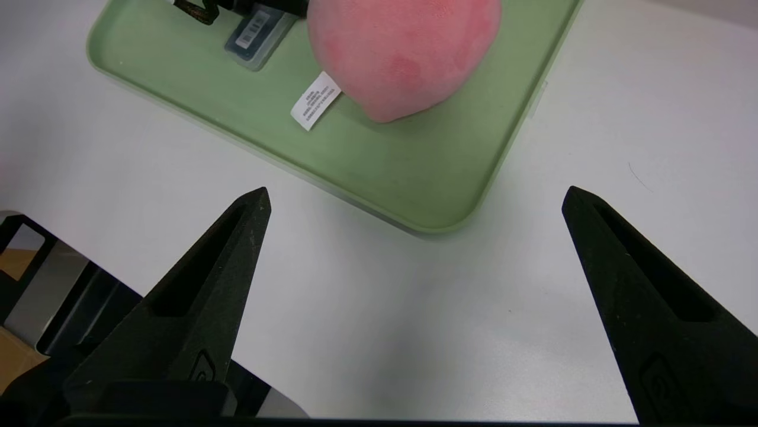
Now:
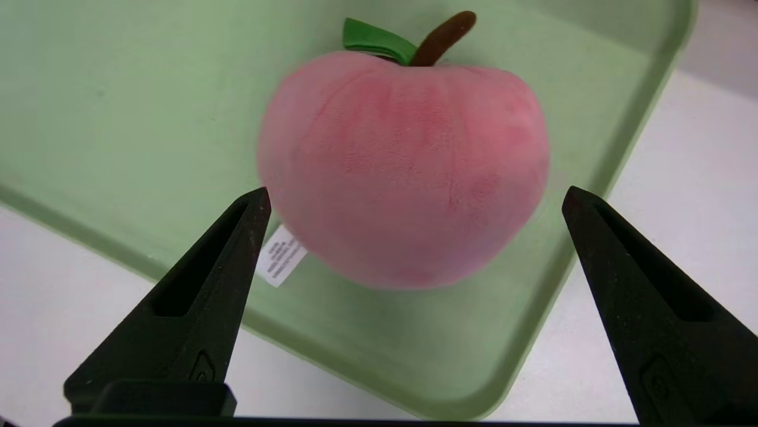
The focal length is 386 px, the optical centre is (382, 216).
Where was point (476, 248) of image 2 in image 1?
[445, 39]
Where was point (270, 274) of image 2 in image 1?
[304, 117]
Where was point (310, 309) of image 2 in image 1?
[330, 155]
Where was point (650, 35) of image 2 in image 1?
out of view
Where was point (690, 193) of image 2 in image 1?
[619, 66]
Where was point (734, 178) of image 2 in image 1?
[652, 55]
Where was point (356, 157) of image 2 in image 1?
out of view
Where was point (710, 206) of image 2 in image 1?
[636, 75]
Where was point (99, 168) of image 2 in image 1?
[191, 63]
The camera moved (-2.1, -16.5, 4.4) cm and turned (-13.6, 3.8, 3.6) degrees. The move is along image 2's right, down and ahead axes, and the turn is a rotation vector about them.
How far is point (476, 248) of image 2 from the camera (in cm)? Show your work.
Match in image 1: (445, 39)
Lens distortion: small
Without the rotation = (445, 39) rotated by (13.6, -3.8, -3.6) degrees = (411, -89)
Disparity in y = -89 − 248 = -337 px
Pixels from centre = -89 − 216 = -305 px
Depth = (focal length × move down − pixels from centre × move ahead) ÷ disparity = (386 × (-16.5) − (-305) × 4.4) ÷ (-337) = (-6369 − (-1342)) ÷ (-337) = -5027 ÷ (-337) = 14.9 cm
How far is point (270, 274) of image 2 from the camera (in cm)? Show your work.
Match in image 1: (304, 117)
Lens distortion: small
Without the rotation = (304, 117) rotated by (13.6, -3.8, -3.6) degrees = (258, 15)
Disparity in y = 15 − 274 = -259 px
Pixels from centre = 15 − 216 = -201 px
Depth = (focal length × move down − pixels from centre × move ahead) ÷ disparity = (386 × (-16.5) − (-201) × 4.4) ÷ (-259) = (-6369 − (-884.4)) ÷ (-259) = -5484.6 ÷ (-259) = 21.2 cm
